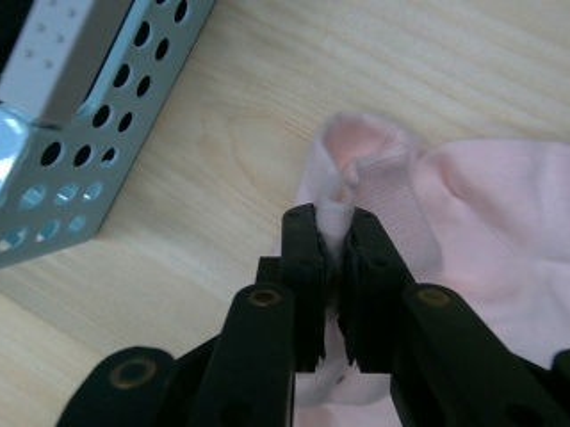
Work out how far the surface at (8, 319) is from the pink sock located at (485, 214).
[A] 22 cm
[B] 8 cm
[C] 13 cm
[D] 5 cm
A
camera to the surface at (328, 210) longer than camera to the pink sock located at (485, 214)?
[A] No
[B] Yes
A
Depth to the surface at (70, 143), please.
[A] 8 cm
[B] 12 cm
B
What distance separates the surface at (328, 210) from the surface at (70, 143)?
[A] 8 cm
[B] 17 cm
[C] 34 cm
A
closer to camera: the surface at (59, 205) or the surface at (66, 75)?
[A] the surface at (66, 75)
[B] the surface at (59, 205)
A
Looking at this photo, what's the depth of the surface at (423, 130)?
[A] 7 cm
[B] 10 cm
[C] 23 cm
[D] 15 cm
D
